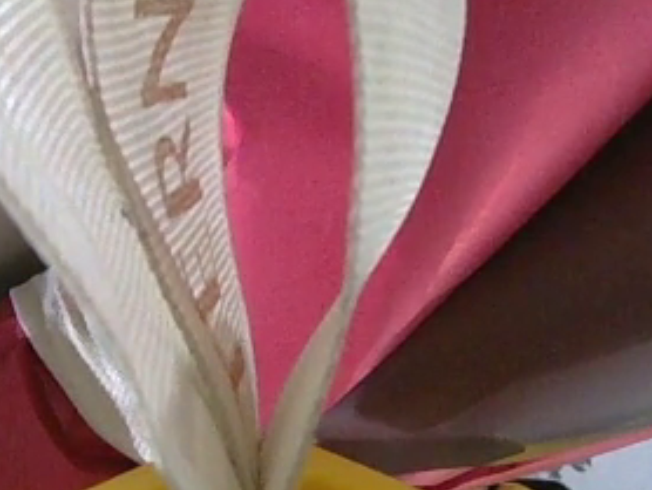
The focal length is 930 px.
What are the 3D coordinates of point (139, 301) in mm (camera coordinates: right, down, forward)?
(-14, 4, 69)

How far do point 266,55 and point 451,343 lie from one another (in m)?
0.038

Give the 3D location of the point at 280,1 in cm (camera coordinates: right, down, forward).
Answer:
(-0.5, -2.7, 10.1)

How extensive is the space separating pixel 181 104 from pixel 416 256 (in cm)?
3.4

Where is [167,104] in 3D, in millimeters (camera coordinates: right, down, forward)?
(-13, -12, 76)

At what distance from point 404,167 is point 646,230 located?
1.63 inches

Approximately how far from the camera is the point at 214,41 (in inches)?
3.20

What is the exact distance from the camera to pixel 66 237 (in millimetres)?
62

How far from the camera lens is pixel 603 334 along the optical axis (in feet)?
0.328

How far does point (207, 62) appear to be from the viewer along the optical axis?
8.1cm

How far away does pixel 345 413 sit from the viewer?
107 millimetres

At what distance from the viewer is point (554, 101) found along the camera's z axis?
9.6cm

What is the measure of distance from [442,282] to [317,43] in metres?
0.030

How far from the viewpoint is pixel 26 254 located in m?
0.131

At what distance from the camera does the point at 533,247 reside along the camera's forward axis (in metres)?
0.105

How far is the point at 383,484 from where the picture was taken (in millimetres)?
84

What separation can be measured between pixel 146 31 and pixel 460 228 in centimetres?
4.2

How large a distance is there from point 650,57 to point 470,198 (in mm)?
24
